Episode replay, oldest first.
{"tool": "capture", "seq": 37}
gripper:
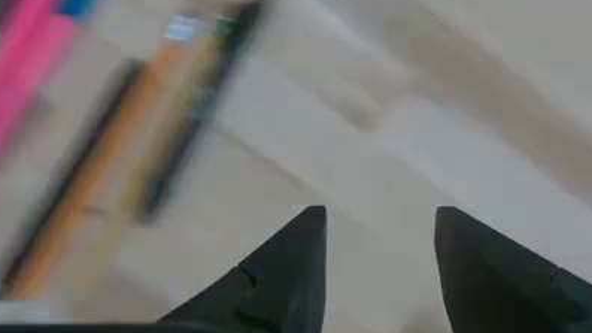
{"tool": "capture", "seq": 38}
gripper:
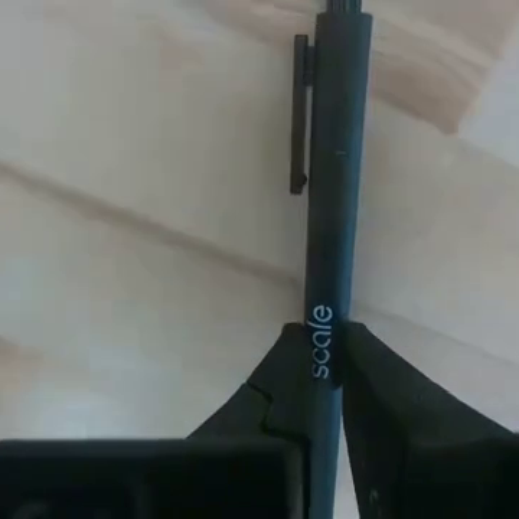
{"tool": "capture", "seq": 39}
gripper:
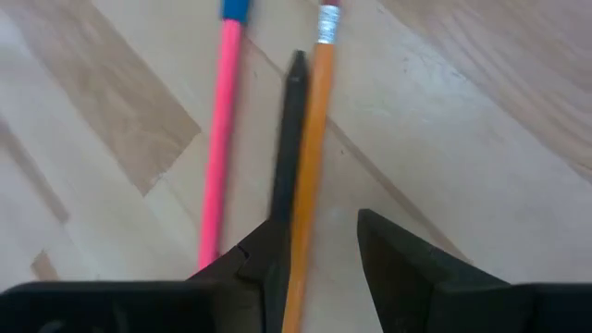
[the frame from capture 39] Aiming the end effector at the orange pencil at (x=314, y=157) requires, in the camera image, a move up.
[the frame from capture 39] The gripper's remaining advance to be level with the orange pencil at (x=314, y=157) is 1.6 cm.
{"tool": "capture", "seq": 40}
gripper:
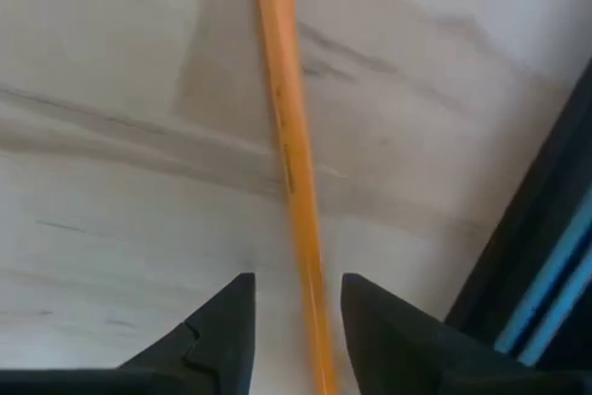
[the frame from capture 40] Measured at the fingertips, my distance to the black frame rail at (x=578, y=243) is 9.8 cm.
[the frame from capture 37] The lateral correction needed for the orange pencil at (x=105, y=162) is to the left.
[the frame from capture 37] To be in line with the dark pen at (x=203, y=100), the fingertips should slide 8.4 cm left.
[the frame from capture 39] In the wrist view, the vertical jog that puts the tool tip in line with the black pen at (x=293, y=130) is 2.8 cm up.
